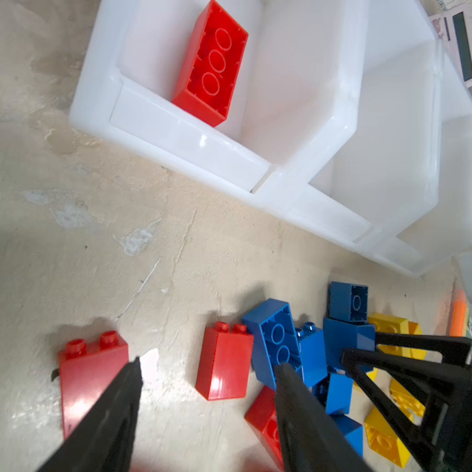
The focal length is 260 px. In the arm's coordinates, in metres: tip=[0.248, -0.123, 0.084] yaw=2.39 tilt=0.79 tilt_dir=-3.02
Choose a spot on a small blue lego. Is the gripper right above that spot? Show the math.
Small blue lego: pixel (349, 295)
Where the gripper would land: (136, 333)
Offset right in the image ≈ 0.187 m
Offset up in the image ≈ 0.009 m
Image right, in the arm's axes = (cos(yaw), sin(yaw)) = (cos(2.39), sin(2.39)) = (-0.731, 0.683)
Image up, in the arm's axes = (-sin(yaw), cos(yaw)) = (-0.683, -0.731)
Move = offset right × image right + offset up × image up = 0.187 × (-0.731, 0.683) + 0.009 × (-0.683, -0.731) = (-0.143, 0.121) m
New position = tip + move = (0.248, -0.123) + (-0.143, 0.121) = (0.105, -0.002) m
Length of the move = √((-0.143)² + 0.121²) = 0.187 m
Lined up (within 0.02 m)? 0.187 ≥ 0.02, so no
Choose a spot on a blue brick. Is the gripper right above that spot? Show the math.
Blue brick: pixel (268, 320)
Where the gripper would land: (136, 333)
Offset right in the image ≈ 0.085 m
Offset up in the image ≈ 0.001 m
Image right, in the arm's axes = (cos(yaw), sin(yaw)) = (cos(2.39), sin(2.39)) = (-0.731, 0.683)
Image up, in the arm's axes = (-sin(yaw), cos(yaw)) = (-0.683, -0.731)
Move = offset right × image right + offset up × image up = 0.085 × (-0.731, 0.683) + 0.001 × (-0.683, -0.731) = (-0.063, 0.057) m
New position = tip + move = (0.248, -0.123) + (-0.063, 0.057) = (0.185, -0.066) m
Length of the move = √((-0.063)² + 0.057²) = 0.085 m
Lined up (within 0.02 m)? 0.085 ≥ 0.02, so no
